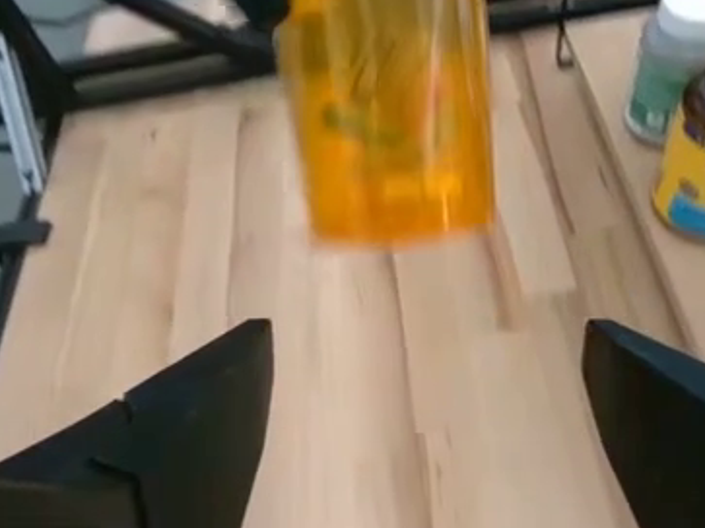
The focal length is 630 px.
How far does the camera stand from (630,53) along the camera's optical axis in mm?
535

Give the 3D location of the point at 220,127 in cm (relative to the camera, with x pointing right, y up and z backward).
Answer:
(-13.3, 13.9, -64.1)

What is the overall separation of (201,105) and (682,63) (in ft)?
1.51

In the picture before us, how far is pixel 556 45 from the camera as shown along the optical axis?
62.5 cm

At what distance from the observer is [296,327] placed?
1.633 ft

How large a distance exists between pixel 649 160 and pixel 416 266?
0.645ft

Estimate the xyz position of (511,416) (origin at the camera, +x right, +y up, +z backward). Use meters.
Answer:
(0.109, -0.103, -0.430)

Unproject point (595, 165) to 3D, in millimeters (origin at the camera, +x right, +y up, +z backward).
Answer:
(210, 85, -533)

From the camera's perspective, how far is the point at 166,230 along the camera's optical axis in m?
0.58

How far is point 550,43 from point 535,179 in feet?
0.59

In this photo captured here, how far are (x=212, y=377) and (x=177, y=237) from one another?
509mm

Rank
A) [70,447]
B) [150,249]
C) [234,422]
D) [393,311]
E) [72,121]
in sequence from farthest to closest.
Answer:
[72,121] > [150,249] > [393,311] > [234,422] > [70,447]

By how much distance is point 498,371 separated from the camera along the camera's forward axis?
44.9 centimetres

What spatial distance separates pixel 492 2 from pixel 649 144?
277 millimetres

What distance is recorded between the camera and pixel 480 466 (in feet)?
1.36

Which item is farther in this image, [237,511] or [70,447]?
[237,511]

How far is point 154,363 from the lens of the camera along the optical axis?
0.50 metres

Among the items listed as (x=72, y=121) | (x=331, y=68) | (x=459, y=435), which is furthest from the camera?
(x=72, y=121)

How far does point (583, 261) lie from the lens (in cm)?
48.4

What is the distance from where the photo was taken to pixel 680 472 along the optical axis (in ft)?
0.26

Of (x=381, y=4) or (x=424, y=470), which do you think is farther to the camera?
(x=424, y=470)

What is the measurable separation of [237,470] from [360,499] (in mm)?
353

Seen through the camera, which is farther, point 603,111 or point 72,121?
point 72,121
